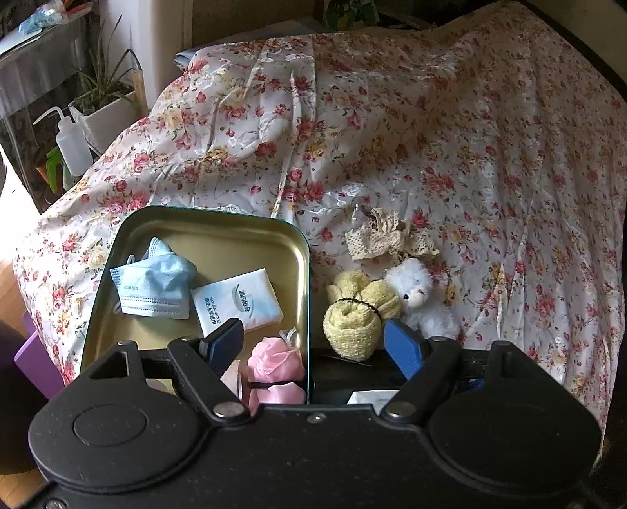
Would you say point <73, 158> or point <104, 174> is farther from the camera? point <73, 158>
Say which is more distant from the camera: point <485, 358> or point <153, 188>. point <153, 188>
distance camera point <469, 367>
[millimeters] 84
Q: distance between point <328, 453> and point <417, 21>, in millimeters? 1069
